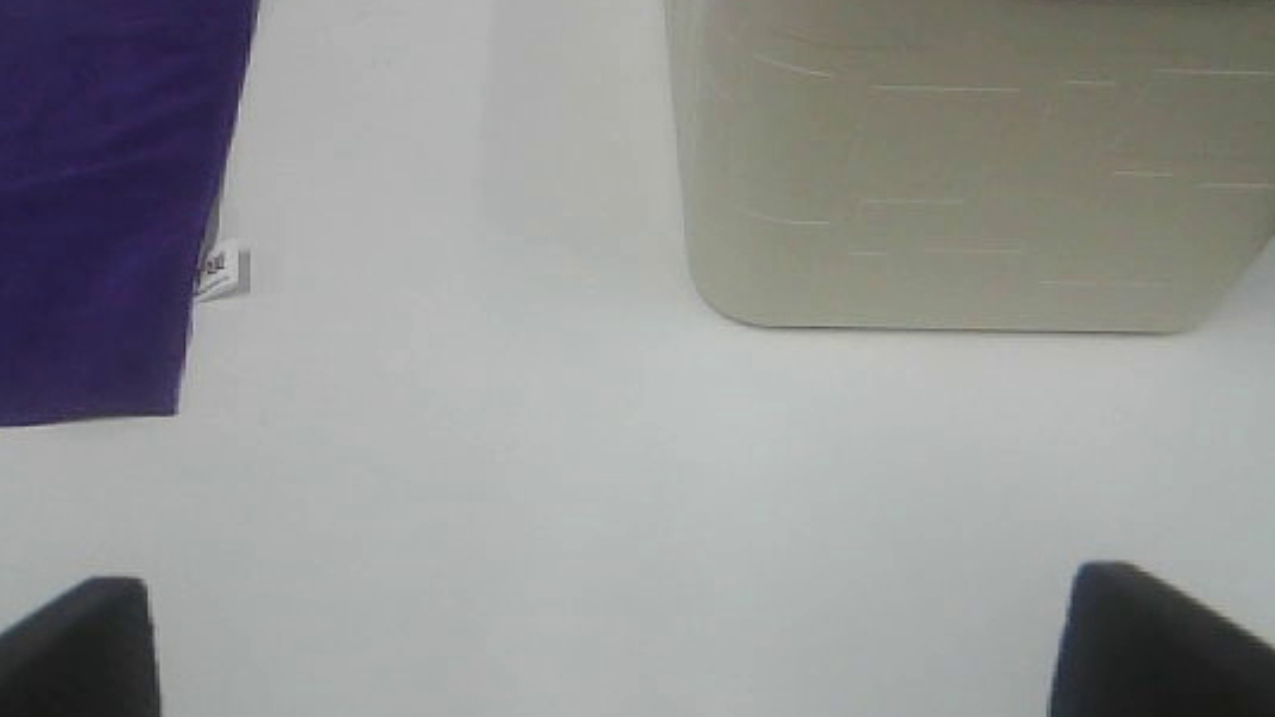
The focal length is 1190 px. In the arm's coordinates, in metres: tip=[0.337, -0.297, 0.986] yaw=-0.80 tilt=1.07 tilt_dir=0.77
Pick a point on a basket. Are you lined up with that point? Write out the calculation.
Basket: pixel (980, 106)
Where the gripper would land if lowered straight down: below the picture
Gap right in the picture: about 0.120 m
Gap up in the picture: about 0.234 m
Picture right, in the arm's axes = (cos(yaw), sin(yaw)) = (cos(-0.80), sin(-0.80)) = (0.697, -0.717)
Picture up, in the arm's axes = (-sin(yaw), cos(yaw)) = (0.717, 0.697)
Move = gap right * picture right + gap up * picture up = 0.120 * (0.697, -0.717) + 0.234 * (0.717, 0.697) = (0.251, 0.077) m
Goal = tip + move = (0.337, -0.297) + (0.251, 0.077) = (0.588, -0.220) m
Distance to move = sqrt(0.251^2 + 0.077^2) = 0.263 m
Lined up (within 0.02 m)? 0.263 >= 0.02, so no
